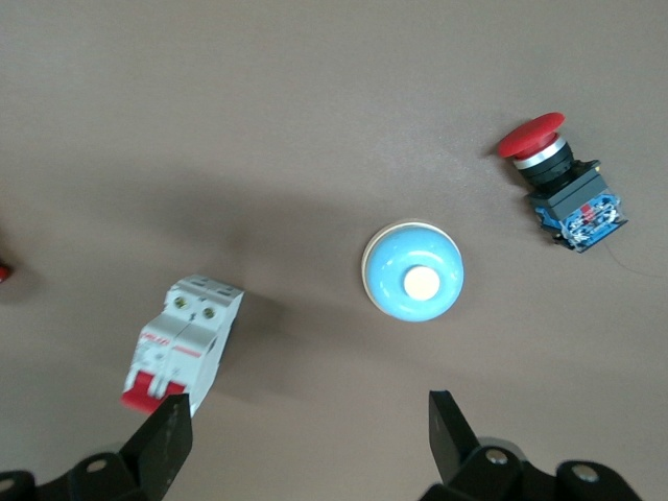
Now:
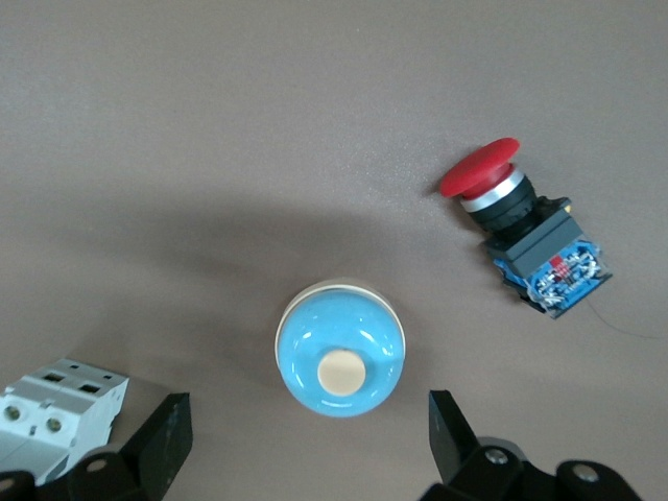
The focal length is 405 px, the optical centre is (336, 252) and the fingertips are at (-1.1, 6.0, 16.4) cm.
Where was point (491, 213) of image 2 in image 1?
[538, 170]
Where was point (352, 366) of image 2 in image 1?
[430, 278]
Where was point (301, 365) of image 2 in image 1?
[389, 280]
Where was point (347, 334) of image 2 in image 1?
[425, 256]
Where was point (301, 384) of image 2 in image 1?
[387, 295]
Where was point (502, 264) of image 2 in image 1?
[543, 210]
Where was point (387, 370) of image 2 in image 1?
[452, 285]
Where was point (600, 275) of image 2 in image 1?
[618, 220]
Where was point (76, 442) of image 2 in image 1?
[221, 327]
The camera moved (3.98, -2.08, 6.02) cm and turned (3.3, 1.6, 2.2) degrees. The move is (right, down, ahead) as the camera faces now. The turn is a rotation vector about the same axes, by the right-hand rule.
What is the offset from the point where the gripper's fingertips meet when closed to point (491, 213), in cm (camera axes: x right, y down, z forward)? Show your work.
Same point in image 1: (538, 170)
Lens distortion: small
Corrected for the turn = (538, 170) rotated by (-3.3, -1.6, -2.2) degrees = (519, 188)
Shift in x = 519 - 491 = 28 px
Pixels from centre = 519 - 336 = 183 px
Depth = (focal length · move right - pixels from centre · move ahead) / shift = (405 · 3.98 - 183 · 6.02) / 28 = (1611.9 - 1101.66) / 28 = 510.24 / 28 = 18.2 cm
Right of the camera = (x - centre x) · depth / focal length = (491 - 336) · 18.2 / 405 = 7.0 cm
Down from the camera = (y - centre y) · depth / focal length = (213 - 252) · 18.2 / 405 = -1.8 cm
Offset = (right, down, depth) - fingertips = (7.0, -1.8, 18.2) - (-1.1, 6.0, 16.4) = (8.1, -7.8, 1.8) cm
If I closed now, would that point be between the fingertips? no
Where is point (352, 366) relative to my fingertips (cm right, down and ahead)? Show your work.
Same point in image 1: (430, 278)
Lens distortion: small
Corrected for the turn = (430, 278) rotated by (-3.3, -1.6, -2.2) degrees = (420, 298)
Shift in x = 420 - 352 = 68 px
Pixels from centre = 420 - 336 = 84 px
Depth = (focal length · move right - pixels from centre · move ahead) / shift = (405 · 3.98 - 84 · 6.02) / 68 = (1611.9 - 505.68) / 68 = 1106.22 / 68 = 16.3 cm
Right of the camera = (x - centre x) · depth / focal length = (352 - 336) · 16.3 / 405 = 0.6 cm
Down from the camera = (y - centre y) · depth / focal length = (366 - 252) · 16.3 / 405 = 4.6 cm
Offset = (right, down, depth) - fingertips = (0.6, 4.6, 16.3) - (-1.1, 6.0, 16.4) = (1.7, -1.4, -0.1) cm
If I closed now, would that point be between the fingertips? maybe
